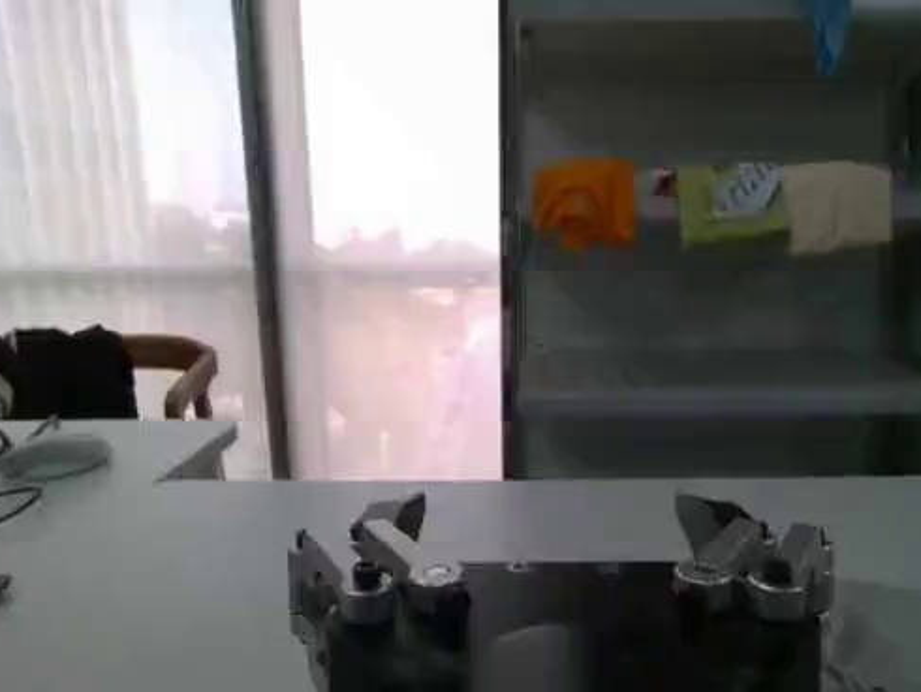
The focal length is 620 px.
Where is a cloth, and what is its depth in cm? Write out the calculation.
Location: (837, 192)
Edge pixels: (789, 211), (892, 200)
Span in pixels = sqrt((892 - 789)^2 + (211 - 200)^2) = 104 px
Physical span ≈ 19.0 cm
Distance from the camera = focal length * physical span / span in pixels = 620 * 19.0 / 104 = 113.3 cm
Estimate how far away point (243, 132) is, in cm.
169.6
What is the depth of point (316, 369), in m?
1.81
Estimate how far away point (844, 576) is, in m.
0.46
